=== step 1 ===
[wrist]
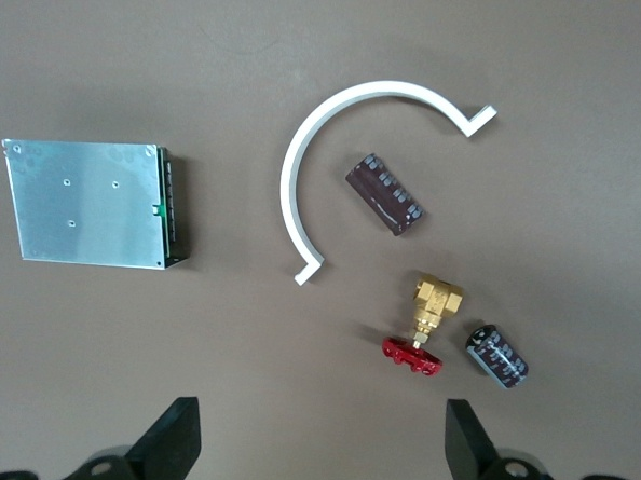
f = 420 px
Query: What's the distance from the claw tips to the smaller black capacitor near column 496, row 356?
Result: Looks like 21.5 cm.
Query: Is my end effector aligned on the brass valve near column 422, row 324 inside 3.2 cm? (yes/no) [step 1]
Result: No.
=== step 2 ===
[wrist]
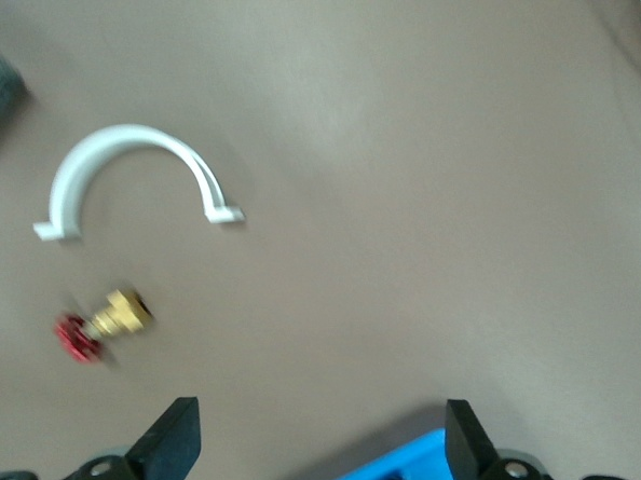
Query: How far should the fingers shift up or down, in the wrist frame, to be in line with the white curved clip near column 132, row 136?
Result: It's 16.1 cm up.
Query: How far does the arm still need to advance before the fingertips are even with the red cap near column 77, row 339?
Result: Around 22.9 cm to go.
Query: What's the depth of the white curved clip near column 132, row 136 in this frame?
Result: Maybe 38.9 cm.
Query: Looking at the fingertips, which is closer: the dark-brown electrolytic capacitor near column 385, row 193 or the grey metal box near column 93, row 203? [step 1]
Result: The dark-brown electrolytic capacitor.
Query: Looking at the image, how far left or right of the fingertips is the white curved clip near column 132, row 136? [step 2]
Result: Looks like 19.3 cm to the left.
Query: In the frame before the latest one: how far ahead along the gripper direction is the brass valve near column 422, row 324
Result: Estimated 17.1 cm.
